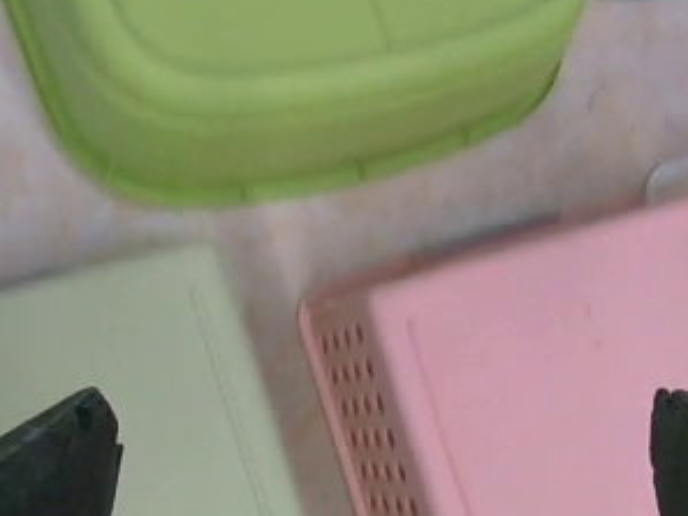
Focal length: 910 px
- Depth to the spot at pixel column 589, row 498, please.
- Roughly 35.8 centimetres.
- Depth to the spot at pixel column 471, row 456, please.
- Roughly 34.8 centimetres.
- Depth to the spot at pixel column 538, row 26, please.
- Roughly 40.0 centimetres.
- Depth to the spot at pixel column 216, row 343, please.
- Roughly 33.4 centimetres.
